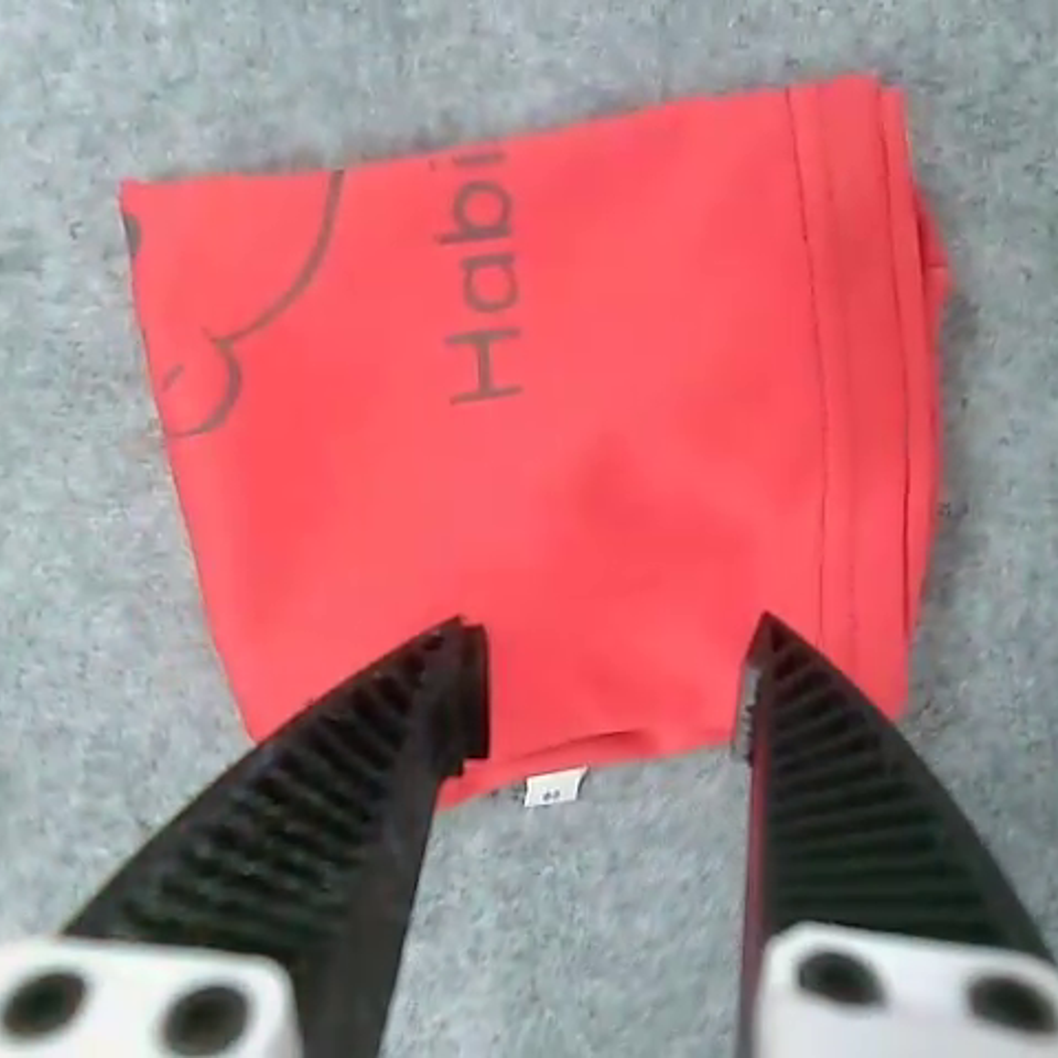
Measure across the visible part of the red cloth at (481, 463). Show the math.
Actual span ≈ 16.6 cm
Edges: (184, 508), (934, 397)
Span in the image = √((934 - 184)² + (508 - 397)²) = 758 px
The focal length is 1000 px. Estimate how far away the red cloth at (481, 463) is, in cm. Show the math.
Depth = focal length × actual span / span in the image = 1000 × 16.6 / 758 = 21.9 cm
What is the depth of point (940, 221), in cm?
23.6
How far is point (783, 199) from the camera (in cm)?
21.1
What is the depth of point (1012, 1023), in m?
0.07
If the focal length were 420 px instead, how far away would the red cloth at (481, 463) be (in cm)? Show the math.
Depth = focal length × actual span / span in the image = 420 × 16.6 / 758 = 9.2 cm
